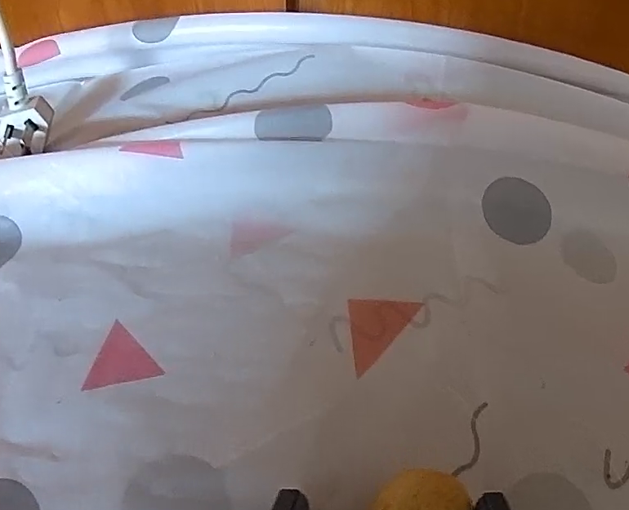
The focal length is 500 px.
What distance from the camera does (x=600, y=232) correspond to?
193mm

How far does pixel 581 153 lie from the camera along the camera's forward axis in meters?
0.20

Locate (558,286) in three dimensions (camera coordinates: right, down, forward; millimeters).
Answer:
(91, 9, 174)

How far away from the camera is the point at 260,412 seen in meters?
0.14

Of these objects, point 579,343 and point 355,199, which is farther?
point 355,199

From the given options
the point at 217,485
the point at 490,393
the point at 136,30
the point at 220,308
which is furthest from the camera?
the point at 136,30

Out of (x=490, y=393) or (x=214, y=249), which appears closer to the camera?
(x=490, y=393)

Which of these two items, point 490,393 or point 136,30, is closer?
point 490,393

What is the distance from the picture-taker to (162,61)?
0.29 m

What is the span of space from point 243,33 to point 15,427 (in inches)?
9.77

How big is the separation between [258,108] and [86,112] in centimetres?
10.8

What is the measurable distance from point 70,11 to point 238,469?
336 mm

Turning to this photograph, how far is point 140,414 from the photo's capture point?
0.13m

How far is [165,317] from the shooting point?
158mm

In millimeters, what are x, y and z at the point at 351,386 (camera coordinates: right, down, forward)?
(11, 38, 143)

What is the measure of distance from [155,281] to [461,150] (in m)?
0.13

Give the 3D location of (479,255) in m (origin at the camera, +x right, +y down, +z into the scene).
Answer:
(0.061, -0.001, 0.182)

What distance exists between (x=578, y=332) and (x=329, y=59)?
196 mm

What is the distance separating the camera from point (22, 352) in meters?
0.15

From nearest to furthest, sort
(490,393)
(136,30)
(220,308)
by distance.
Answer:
(490,393), (220,308), (136,30)

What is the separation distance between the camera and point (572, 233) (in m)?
0.19

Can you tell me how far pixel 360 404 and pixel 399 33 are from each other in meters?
0.23

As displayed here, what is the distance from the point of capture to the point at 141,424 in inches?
5.18
